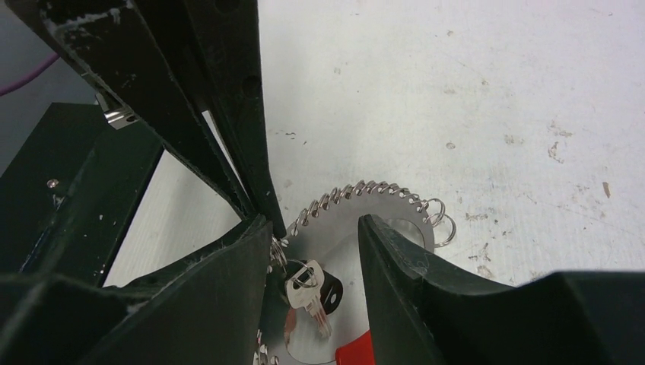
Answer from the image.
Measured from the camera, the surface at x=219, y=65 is 10.8 centimeters away.
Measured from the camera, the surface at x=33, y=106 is 32.4 centimeters away.
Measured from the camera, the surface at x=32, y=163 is 28.9 centimeters away.
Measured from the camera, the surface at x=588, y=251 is 21.4 centimeters away.
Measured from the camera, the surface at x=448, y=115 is 27.7 centimeters away.
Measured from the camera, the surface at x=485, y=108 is 27.8 centimeters away.
